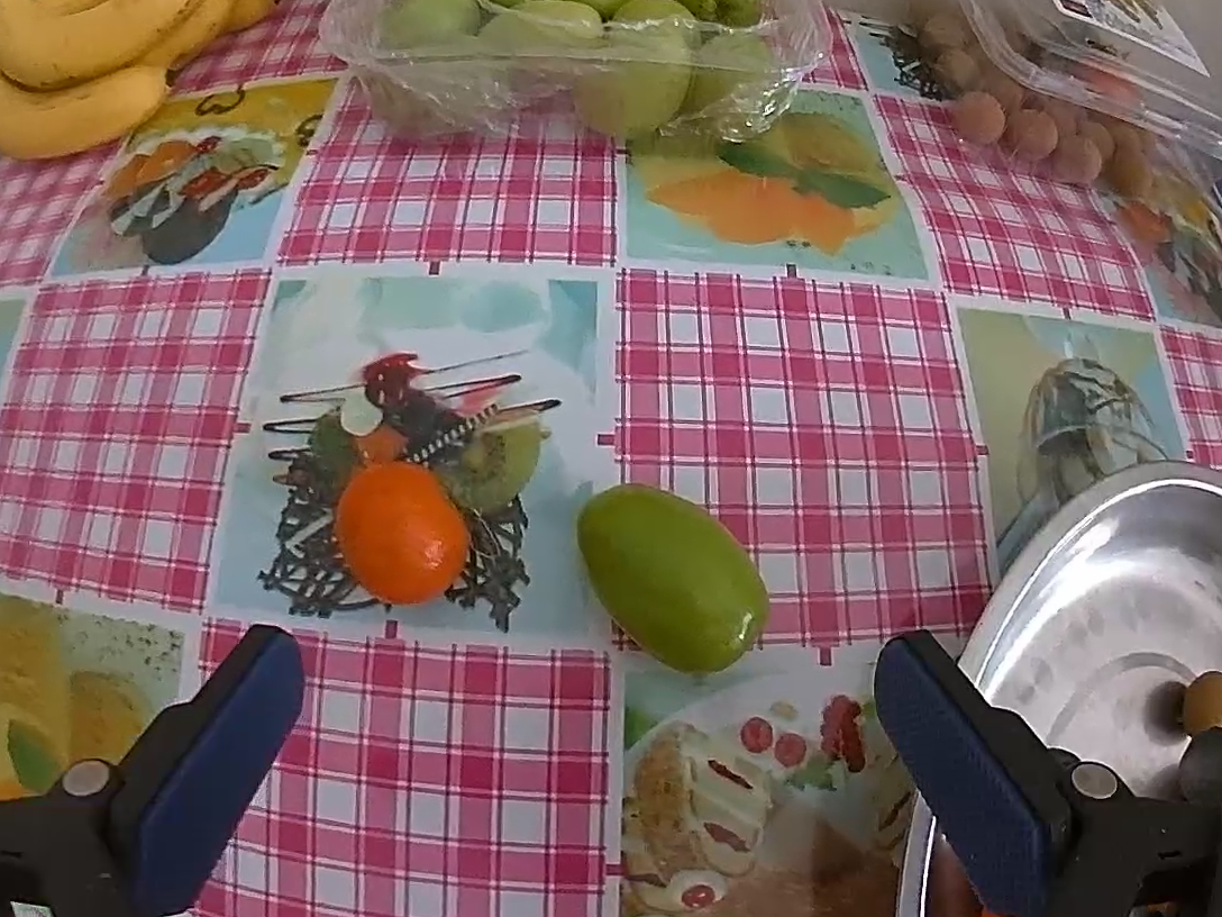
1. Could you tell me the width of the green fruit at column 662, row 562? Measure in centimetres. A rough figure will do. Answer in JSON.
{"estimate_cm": 4}
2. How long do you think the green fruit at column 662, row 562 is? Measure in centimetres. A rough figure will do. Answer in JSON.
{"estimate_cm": 6}
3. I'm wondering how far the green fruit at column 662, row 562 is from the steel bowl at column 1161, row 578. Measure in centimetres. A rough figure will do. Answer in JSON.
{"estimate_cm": 20}
